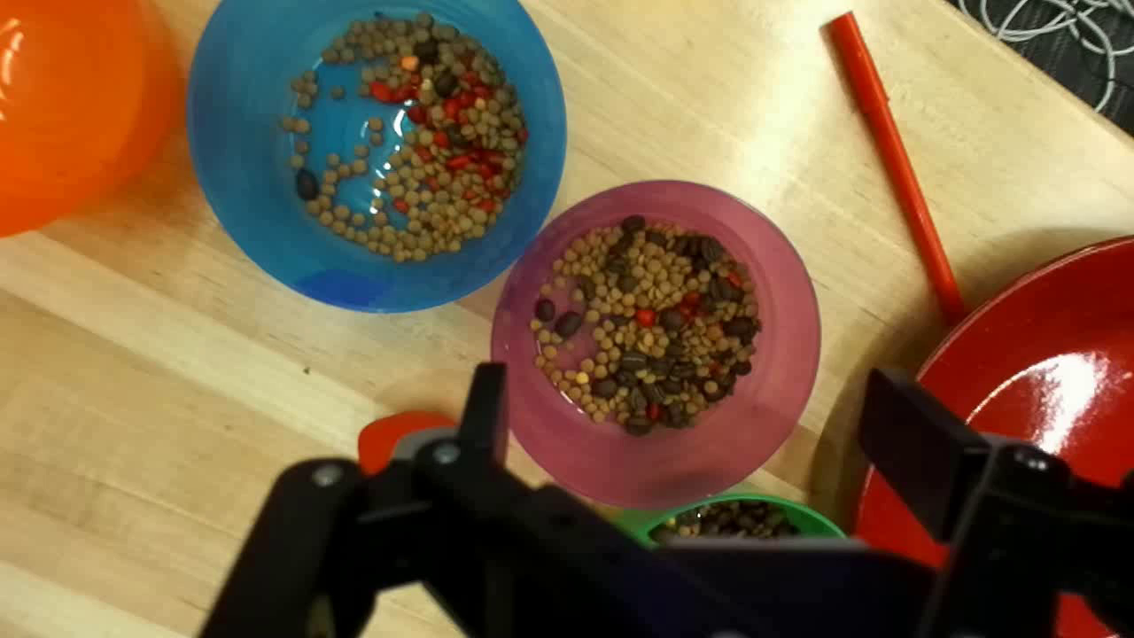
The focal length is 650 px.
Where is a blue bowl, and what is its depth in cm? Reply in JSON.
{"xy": [266, 38], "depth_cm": 22.7}
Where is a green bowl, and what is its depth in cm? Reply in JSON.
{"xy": [804, 515], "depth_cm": 25.3}
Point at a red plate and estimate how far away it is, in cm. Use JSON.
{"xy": [1029, 370], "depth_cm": 29.3}
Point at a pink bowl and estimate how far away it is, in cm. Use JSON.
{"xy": [659, 470], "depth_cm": 25.8}
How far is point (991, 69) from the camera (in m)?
0.272
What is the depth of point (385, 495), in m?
0.109
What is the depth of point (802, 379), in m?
0.244
